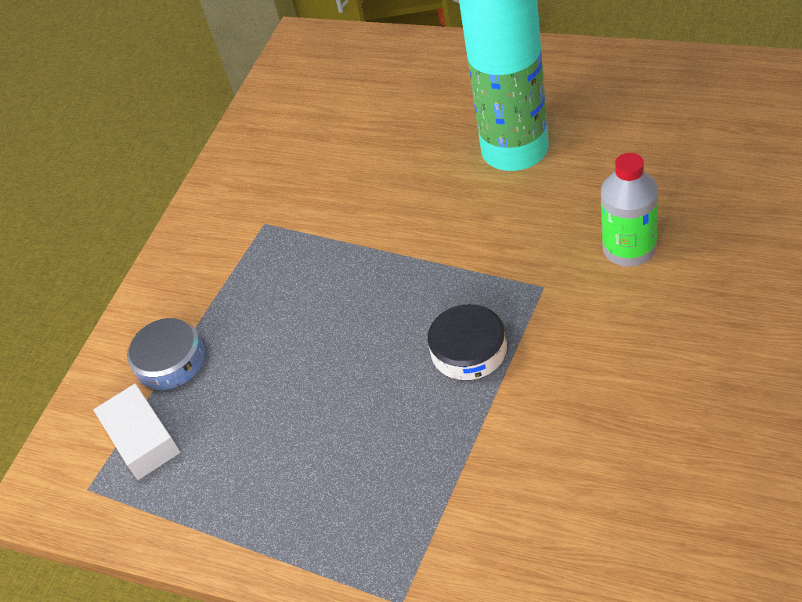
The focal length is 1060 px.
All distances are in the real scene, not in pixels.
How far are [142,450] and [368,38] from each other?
2.448 feet

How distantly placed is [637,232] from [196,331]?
514mm

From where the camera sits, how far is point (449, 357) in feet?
3.72

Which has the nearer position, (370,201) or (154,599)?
(370,201)

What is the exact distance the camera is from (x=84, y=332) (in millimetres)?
2529

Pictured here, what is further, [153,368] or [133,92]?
[133,92]

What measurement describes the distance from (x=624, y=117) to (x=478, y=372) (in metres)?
0.45

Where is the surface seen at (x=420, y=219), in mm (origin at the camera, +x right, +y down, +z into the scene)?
(25, -101, 1319)

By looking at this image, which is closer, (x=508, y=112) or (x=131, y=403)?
(x=131, y=403)

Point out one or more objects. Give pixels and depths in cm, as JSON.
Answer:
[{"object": "box", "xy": [136, 431], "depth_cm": 114.3}]

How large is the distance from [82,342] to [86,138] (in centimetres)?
75.9

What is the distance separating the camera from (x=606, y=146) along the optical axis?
134.7cm

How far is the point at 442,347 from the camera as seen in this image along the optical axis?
3.752 feet

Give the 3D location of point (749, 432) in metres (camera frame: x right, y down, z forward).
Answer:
(0.350, 0.131, 1.057)

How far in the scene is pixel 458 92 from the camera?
1.46m

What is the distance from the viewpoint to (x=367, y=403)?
3.795 feet

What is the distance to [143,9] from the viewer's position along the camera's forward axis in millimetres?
3372

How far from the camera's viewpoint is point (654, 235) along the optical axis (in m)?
1.20
